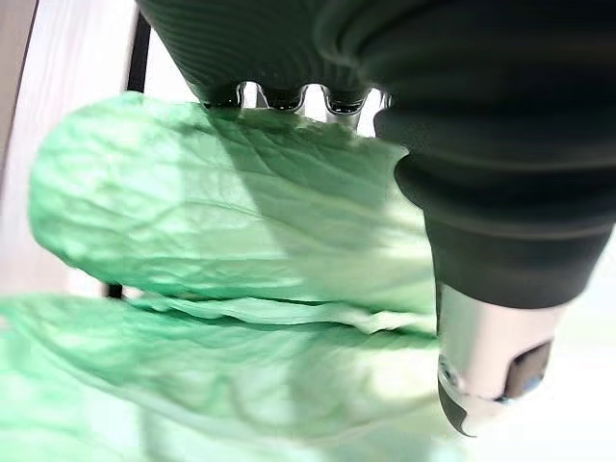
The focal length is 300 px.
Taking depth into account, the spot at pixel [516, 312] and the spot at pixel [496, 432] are 0.097 metres apart.
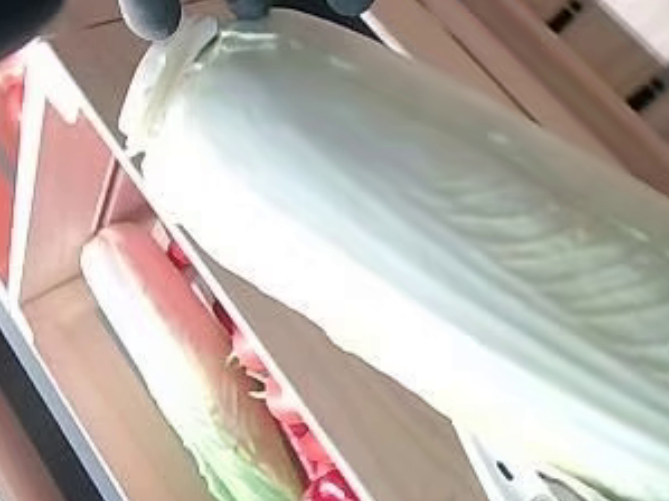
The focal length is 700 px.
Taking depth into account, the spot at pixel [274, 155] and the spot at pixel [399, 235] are 0.038 metres apart.
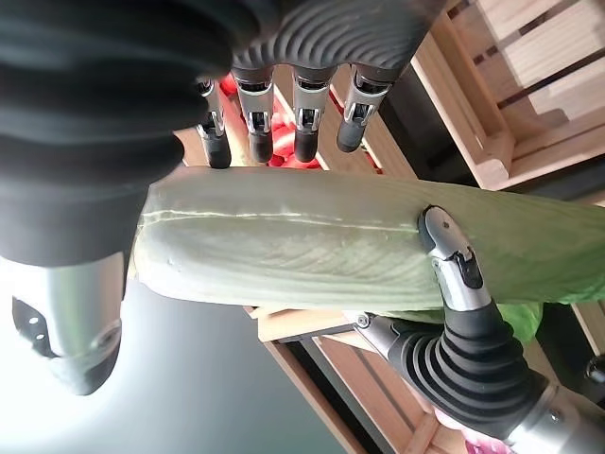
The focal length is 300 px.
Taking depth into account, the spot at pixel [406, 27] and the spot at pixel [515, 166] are 0.452 metres apart.
